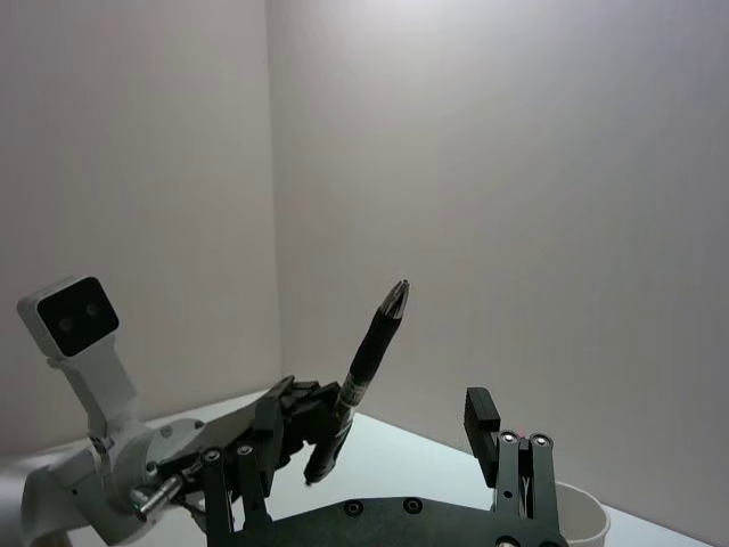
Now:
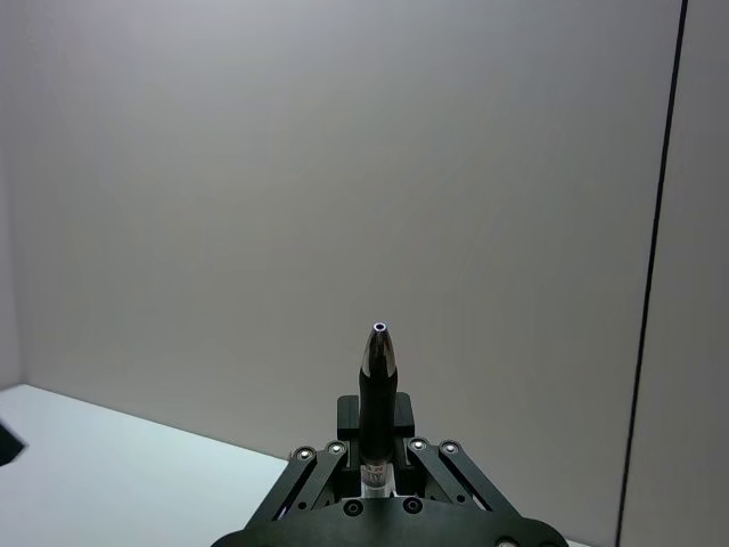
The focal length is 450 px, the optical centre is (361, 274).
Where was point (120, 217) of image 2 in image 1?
[350, 248]
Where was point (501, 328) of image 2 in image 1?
[721, 343]
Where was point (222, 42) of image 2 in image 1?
[432, 101]
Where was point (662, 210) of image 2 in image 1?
out of view
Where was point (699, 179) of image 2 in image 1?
out of view
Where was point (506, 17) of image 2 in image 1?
[712, 35]
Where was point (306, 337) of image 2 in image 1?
[509, 348]
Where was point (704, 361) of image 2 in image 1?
out of view
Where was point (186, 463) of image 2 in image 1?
[404, 451]
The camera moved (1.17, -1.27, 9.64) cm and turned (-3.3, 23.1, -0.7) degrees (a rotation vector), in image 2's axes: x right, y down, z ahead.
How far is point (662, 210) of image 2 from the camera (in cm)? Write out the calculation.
In image 1: out of view, so can't triangulate
Estimated depth ≈ 39.4 cm
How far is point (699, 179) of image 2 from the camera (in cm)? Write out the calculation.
In image 1: out of view, so can't triangulate
Estimated depth ≈ 38.0 cm
